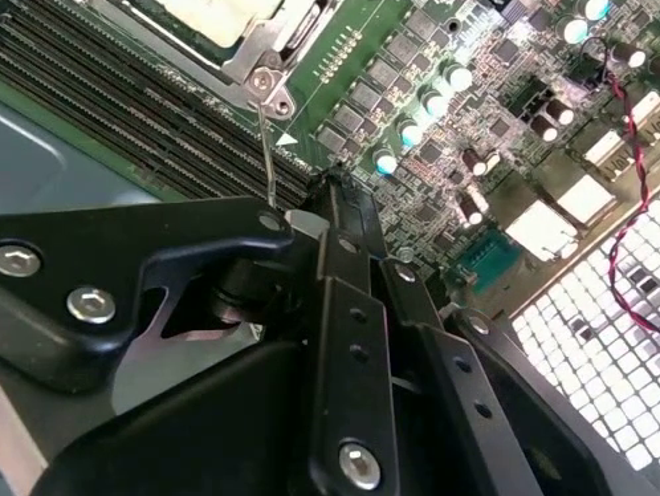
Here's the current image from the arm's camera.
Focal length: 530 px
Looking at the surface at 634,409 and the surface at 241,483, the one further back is the surface at 634,409.
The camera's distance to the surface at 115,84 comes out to 19.2 centimeters.
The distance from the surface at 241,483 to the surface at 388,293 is 6.3 centimeters.
